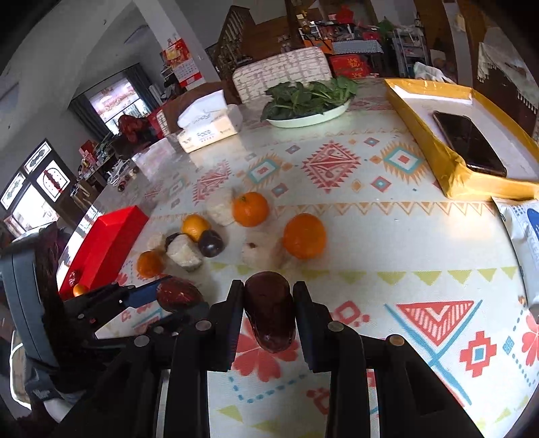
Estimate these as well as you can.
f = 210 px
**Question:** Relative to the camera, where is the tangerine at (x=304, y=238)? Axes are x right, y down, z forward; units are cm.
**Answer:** (2.7, 0.4, 14.9)

